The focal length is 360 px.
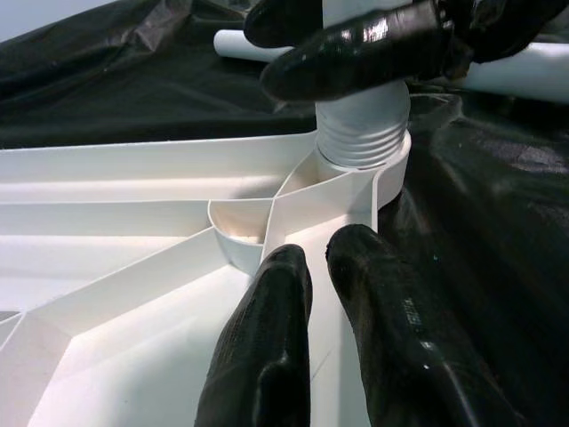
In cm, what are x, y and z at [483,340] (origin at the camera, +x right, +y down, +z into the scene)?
(8.4, 5.5, 15.5)

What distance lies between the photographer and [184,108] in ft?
0.97

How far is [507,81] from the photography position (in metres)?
0.24

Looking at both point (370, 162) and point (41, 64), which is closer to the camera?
point (370, 162)

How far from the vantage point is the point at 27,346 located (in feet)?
0.50

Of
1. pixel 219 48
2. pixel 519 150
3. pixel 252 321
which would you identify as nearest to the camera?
pixel 252 321

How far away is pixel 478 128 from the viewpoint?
0.24 meters

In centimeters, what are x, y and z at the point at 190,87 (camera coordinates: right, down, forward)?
(-8.5, -11.0, 31.2)

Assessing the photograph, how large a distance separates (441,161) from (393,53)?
117 millimetres

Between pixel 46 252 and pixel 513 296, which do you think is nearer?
pixel 513 296

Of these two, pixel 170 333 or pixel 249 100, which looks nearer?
pixel 170 333

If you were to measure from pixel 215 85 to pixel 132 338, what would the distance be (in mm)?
219

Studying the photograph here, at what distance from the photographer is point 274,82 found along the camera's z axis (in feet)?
0.46

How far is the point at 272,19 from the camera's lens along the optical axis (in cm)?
18.3

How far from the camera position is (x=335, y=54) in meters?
0.12

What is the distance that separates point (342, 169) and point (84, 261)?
0.517 ft

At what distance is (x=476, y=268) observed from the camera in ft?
0.58

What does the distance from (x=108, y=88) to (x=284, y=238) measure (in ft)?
0.81

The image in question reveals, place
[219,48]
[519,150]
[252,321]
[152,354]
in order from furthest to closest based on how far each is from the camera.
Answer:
[219,48], [519,150], [152,354], [252,321]

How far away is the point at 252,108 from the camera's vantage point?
28.2 centimetres

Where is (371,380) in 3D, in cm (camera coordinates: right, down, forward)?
(1.5, 3.1, 6.6)
